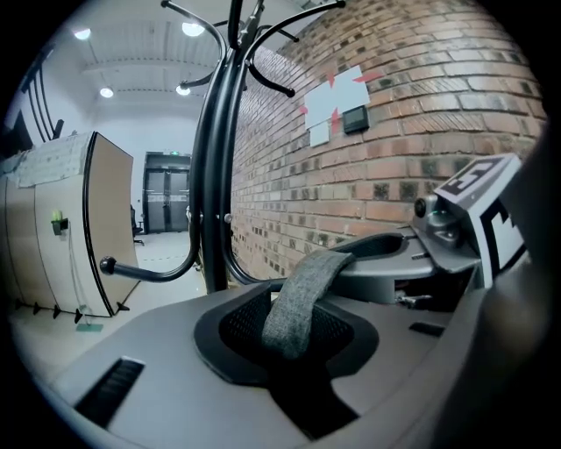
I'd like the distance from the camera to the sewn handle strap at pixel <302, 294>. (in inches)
Estimated at 3.5 inches.

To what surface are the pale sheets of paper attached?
The brick wall

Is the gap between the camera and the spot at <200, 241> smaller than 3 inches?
no

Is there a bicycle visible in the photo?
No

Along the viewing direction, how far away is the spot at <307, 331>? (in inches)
Close to 3.2 inches.

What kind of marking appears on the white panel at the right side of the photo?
A bold black-and-white geometric pattern

